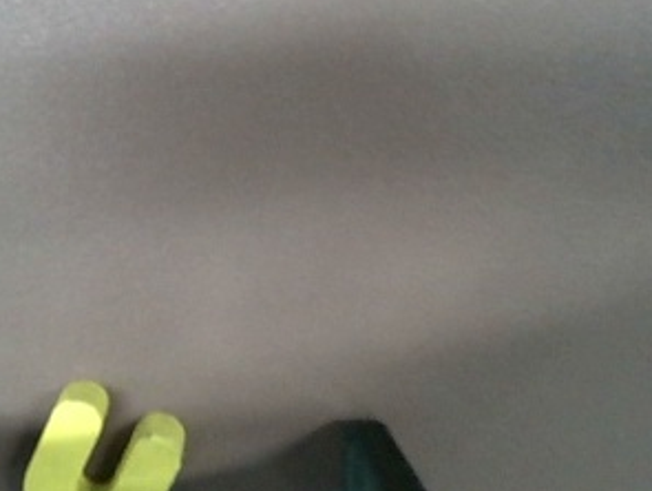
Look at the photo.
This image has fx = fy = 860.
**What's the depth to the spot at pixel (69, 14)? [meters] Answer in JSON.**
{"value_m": 0.129}

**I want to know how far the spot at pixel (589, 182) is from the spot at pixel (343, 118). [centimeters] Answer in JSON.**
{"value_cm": 4.2}

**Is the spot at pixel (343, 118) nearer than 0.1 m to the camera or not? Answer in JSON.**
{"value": false}

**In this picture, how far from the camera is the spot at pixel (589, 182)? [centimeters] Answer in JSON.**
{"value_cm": 14.6}

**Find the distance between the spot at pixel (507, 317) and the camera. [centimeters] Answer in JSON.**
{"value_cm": 15.1}

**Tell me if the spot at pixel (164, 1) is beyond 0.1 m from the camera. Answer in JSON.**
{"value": true}

